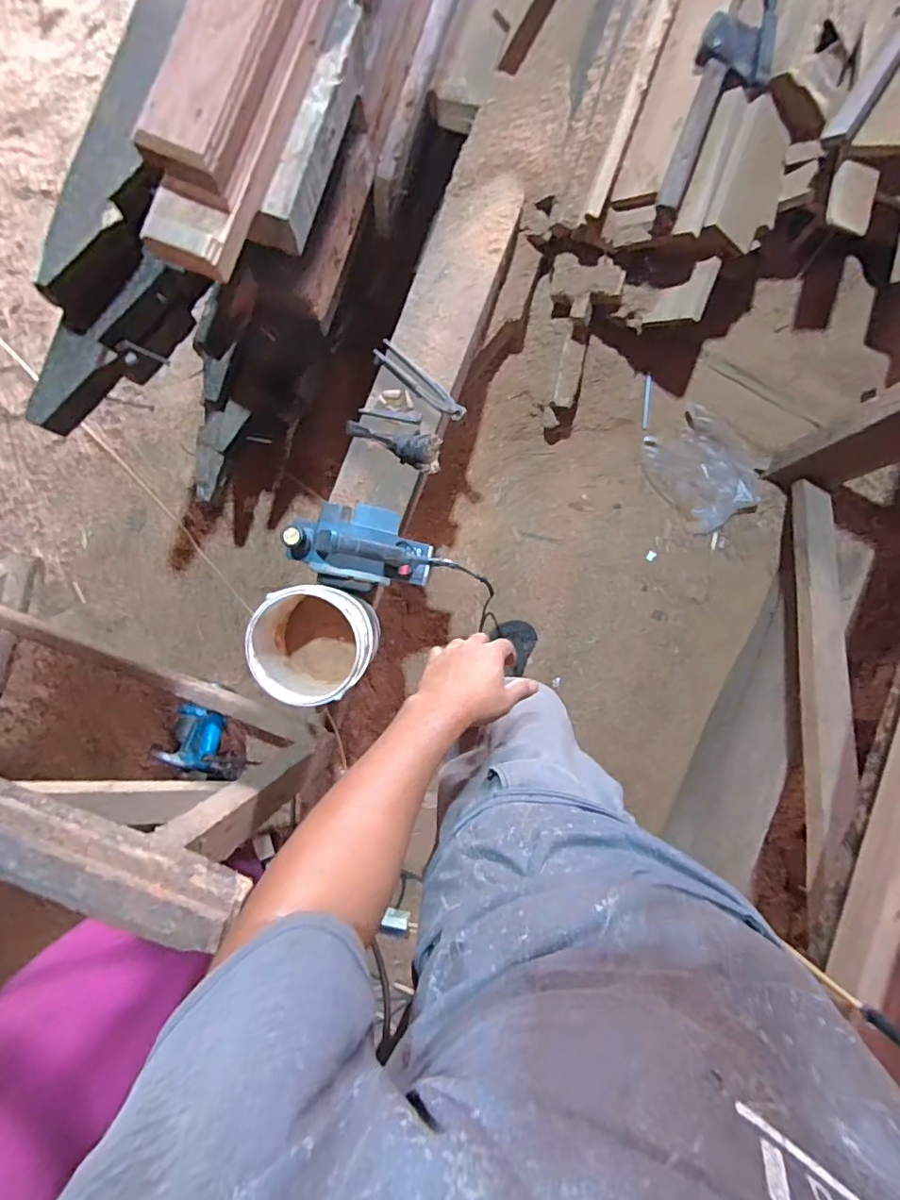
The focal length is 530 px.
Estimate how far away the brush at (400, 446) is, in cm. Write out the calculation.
Edges: (347, 434), (440, 449)
Physical size across the line of sight ~ 18.5 cm
Size in pixels = sqrt((440 - 347)**2 + (449 - 434)**2) = 94 px
Distance = focal length * physical size / size in pixels = 530 * 18.5 / 94 = 104.3 cm
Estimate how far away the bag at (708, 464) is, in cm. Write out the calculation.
Edges: (689, 409), (747, 513)
Physical size across the line of sight ~ 28.5 cm
Size in pixels = sqrt((747 - 689)**2 + (513 - 409)**2) = 119 px
Distance = focal length * physical size / size in pixels = 530 * 28.5 / 119 = 126.9 cm
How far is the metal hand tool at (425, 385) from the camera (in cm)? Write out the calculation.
Edges: (379, 348), (461, 420)
Physical size across the line of sight ~ 21.0 cm
Size in pixels = sqrt((461 - 379)**2 + (420 - 348)**2) = 109 px
Distance = focal length * physical size / size in pixels = 530 * 21.0 / 109 = 102.1 cm
